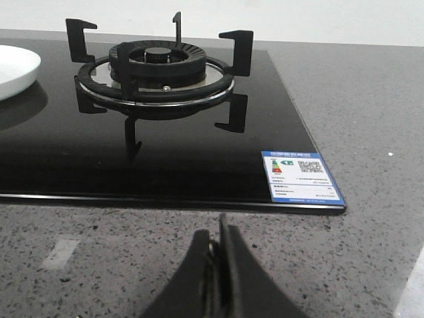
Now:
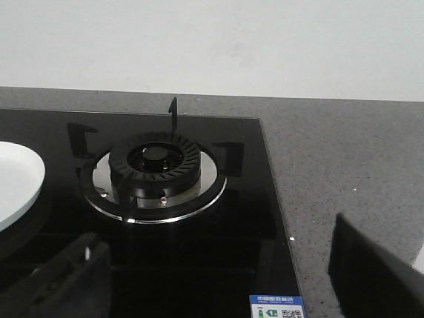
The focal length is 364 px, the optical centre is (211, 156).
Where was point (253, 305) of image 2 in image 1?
[266, 157]
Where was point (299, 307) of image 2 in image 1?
[317, 159]
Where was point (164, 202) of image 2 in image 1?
[167, 90]
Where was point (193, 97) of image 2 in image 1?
[198, 39]
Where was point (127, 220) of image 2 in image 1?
[128, 102]
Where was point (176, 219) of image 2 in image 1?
[181, 103]
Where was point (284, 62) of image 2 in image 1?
[291, 3]
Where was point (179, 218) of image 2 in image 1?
[184, 103]
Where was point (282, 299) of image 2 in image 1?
[297, 154]
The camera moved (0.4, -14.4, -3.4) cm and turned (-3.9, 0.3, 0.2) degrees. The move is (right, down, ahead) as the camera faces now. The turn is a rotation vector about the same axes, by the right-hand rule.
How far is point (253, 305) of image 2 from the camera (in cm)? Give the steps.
Match in image 1: (266, 157)
Lens distortion: small
Corrected for the turn = (266, 157) rotated by (3.9, -0.3, -0.2) degrees = (264, 132)
Shift in y = 132 - 305 = -173 px
Pixels from centre = 132 - 156 = -24 px
Depth = (focal length * move down - pixels from centre * move ahead) / shift = (364 * (-14.4) - (-24) * (-3.4)) / (-173) = (-5241.6 - 81.6) / (-173) = -5323.2 / (-173) = 30.8 cm
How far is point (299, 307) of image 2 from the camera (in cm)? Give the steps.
Match in image 1: (317, 159)
Lens distortion: small
Corrected for the turn = (317, 159) rotated by (3.9, -0.3, -0.2) degrees = (315, 134)
Shift in y = 134 - 307 = -173 px
Pixels from centre = 134 - 156 = -22 px
Depth = (focal length * move down - pixels from centre * move ahead) / shift = (364 * (-14.4) - (-22) * (-3.4)) / (-173) = (-5241.6 - 74.8) / (-173) = -5316.4 / (-173) = 30.7 cm
